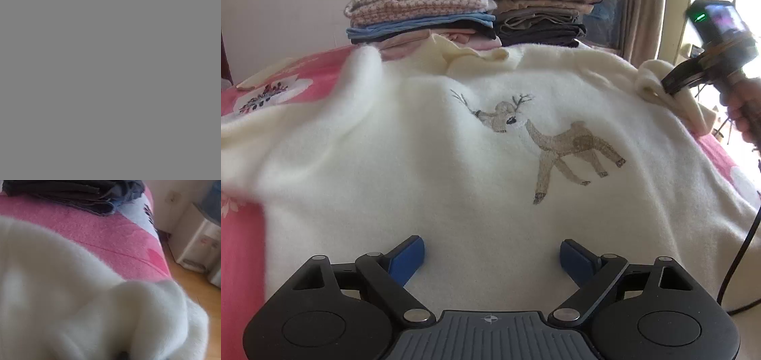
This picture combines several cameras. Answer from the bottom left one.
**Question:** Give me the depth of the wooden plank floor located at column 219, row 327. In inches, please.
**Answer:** ~41.5 inches.

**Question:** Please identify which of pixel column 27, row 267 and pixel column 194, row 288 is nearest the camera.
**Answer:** Pixel column 27, row 267.

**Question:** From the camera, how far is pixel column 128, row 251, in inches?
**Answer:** ~11.9 inches.

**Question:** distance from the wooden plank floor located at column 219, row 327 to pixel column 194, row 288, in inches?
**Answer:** ~11.3 inches.

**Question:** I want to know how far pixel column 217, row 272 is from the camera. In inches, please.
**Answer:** ~50.0 inches.

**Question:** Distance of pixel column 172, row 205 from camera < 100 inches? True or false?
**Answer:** True.

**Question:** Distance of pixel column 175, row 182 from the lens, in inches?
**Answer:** ~49.1 inches.

